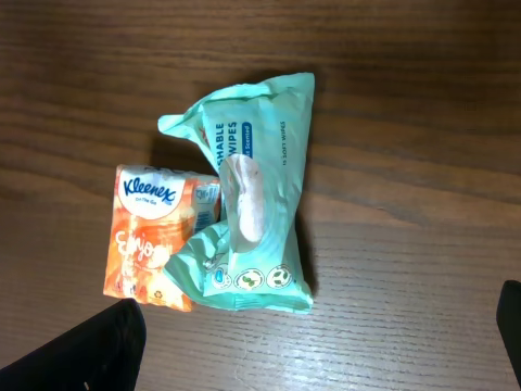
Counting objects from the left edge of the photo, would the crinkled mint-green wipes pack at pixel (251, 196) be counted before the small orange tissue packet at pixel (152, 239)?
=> No
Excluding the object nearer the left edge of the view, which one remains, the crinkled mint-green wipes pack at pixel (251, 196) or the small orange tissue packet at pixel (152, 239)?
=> The crinkled mint-green wipes pack
